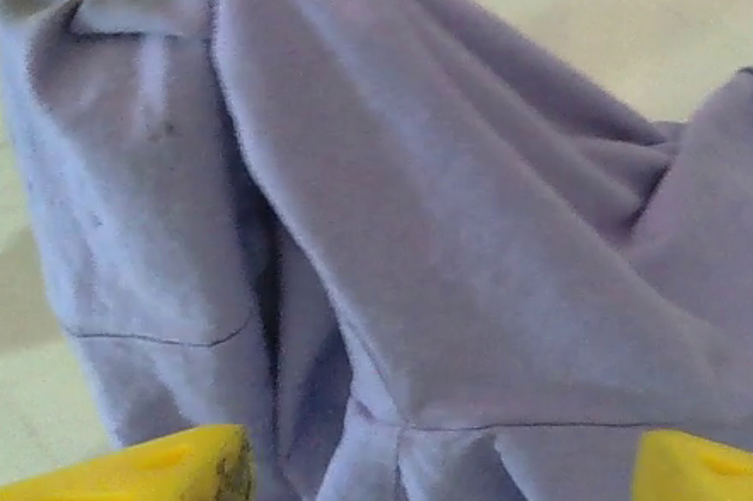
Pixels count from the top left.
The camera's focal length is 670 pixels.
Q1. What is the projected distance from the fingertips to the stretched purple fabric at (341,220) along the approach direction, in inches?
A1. 2.3 in

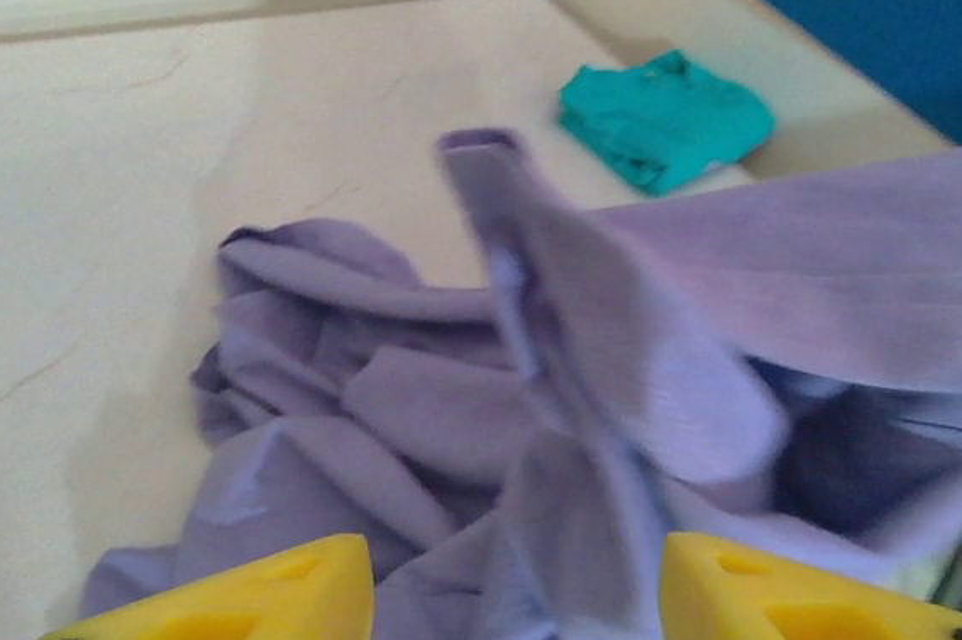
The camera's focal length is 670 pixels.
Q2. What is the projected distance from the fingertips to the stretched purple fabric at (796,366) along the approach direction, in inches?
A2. 1.2 in

